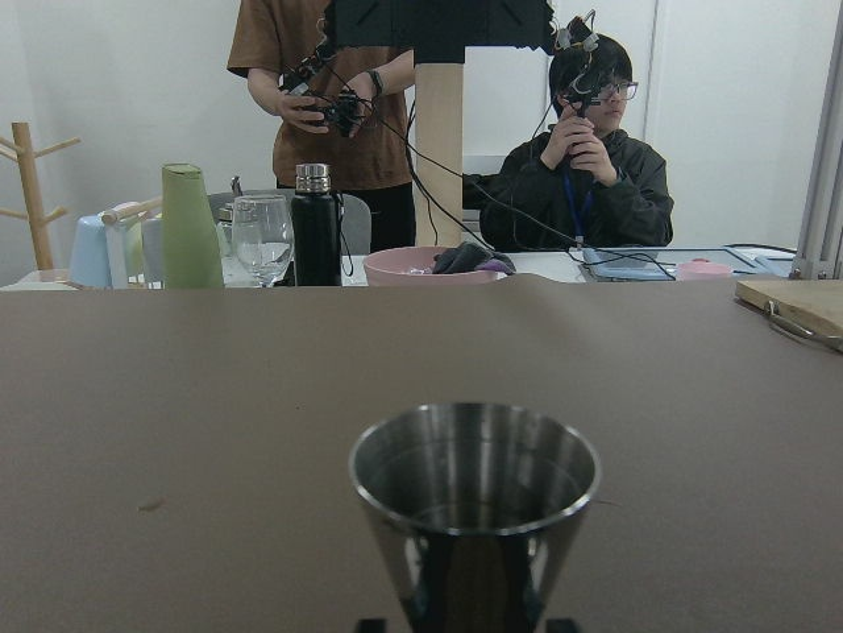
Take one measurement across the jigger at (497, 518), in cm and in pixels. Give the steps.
Actual span ≈ 5.5 cm
Edges: (368, 518), (582, 518)
Span in the image = 582 − 368 = 214 px
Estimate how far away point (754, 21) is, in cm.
250.7
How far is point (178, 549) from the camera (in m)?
0.270
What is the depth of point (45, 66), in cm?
233.5
